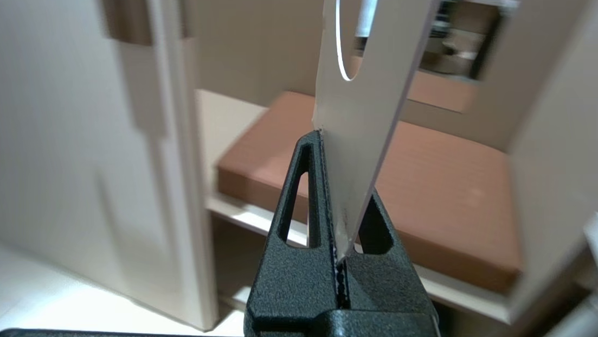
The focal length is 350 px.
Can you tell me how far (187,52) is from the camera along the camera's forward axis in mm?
530

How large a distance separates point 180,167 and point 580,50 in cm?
85.0

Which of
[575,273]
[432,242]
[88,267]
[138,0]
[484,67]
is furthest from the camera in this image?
[88,267]

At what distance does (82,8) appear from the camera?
504mm

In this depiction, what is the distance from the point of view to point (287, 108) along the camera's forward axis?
101.4cm

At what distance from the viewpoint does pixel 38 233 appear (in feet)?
3.384

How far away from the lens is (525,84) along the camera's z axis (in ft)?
2.892

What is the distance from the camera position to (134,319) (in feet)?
3.335

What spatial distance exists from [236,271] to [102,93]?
0.704 m

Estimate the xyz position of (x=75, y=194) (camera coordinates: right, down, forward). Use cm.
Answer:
(-53.8, 6.3, 82.3)

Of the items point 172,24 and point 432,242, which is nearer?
point 172,24

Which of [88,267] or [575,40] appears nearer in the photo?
[575,40]

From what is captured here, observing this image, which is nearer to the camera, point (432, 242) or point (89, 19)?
point (89, 19)

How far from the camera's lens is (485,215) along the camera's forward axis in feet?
2.516

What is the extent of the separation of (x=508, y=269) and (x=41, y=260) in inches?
52.04

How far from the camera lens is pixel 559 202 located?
634mm

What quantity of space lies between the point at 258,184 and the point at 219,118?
15.74 inches

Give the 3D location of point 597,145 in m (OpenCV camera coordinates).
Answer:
(0.481, -0.038, 0.570)

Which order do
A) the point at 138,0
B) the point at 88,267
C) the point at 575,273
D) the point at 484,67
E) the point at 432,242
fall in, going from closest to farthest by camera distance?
the point at 138,0, the point at 575,273, the point at 432,242, the point at 484,67, the point at 88,267

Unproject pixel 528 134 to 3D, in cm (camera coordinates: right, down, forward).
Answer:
(57.5, -8.6, 88.3)

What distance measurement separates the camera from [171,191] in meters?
0.685

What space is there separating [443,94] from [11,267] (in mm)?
1433

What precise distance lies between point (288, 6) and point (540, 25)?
61.7 cm
